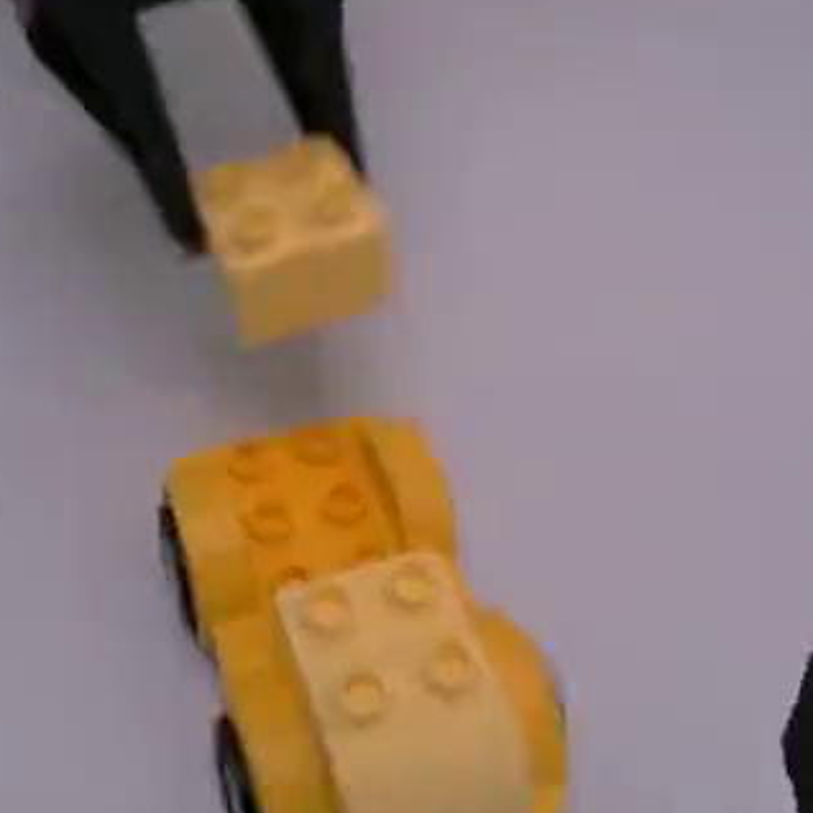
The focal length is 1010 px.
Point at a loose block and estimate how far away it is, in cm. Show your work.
Pixel: (302, 251)
Endpoints: (218, 263), (383, 208)
Apparent span = sqrt((383 - 218)^2 + (263 - 208)^2) = 174 px
True span: about 3.4 cm
Distance from the camera = focal length * true span / apparent span = 1010 * 3.4 / 174 = 19.7 cm
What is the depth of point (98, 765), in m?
0.20
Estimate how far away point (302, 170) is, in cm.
20.4
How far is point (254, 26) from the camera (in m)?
0.25
